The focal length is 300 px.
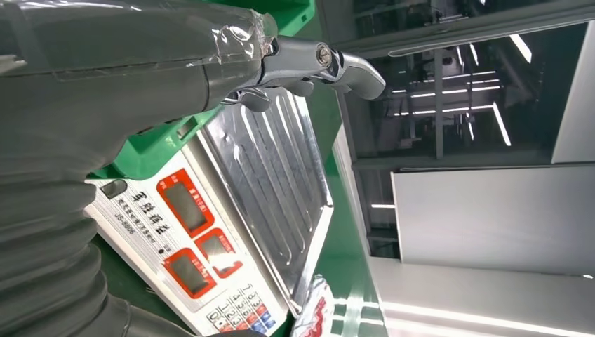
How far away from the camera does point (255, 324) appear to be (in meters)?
0.376
